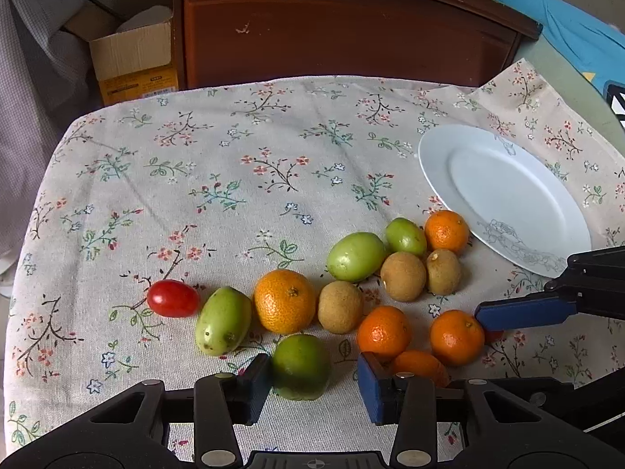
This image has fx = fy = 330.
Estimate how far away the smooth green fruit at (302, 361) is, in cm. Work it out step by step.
Real size ≈ 3.1 cm
Opposite edges: (302, 334), (302, 399)
Apparent size = 399 - 334 = 65 px
Depth = focal length · real size / apparent size = 330 · 3.1 / 65 = 15.7 cm
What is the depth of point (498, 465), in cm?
5.3
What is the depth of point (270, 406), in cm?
15.7
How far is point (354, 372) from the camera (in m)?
0.17
